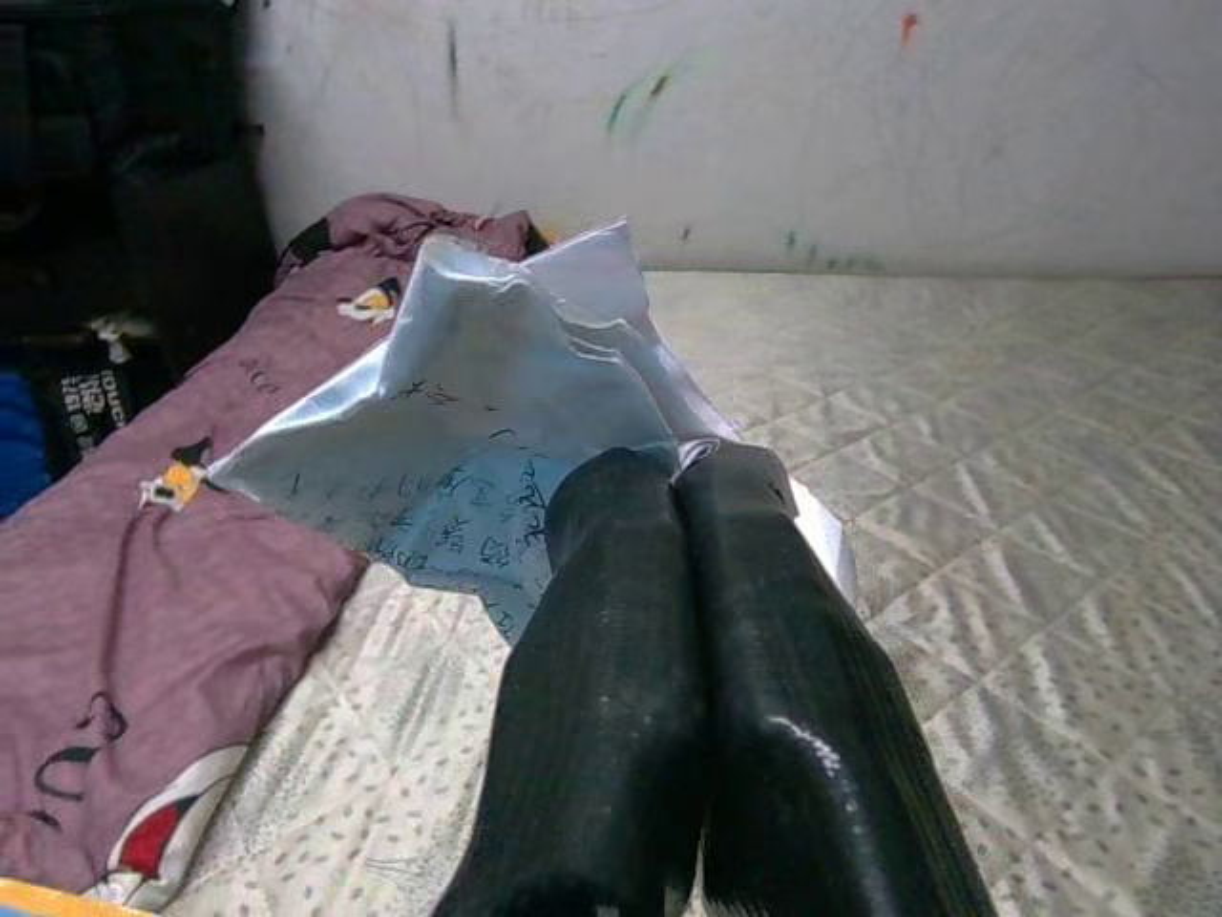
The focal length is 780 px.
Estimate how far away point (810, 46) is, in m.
1.16
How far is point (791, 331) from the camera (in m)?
1.11
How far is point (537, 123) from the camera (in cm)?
126.8
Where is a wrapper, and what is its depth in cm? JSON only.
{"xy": [478, 430], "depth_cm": 10.4}
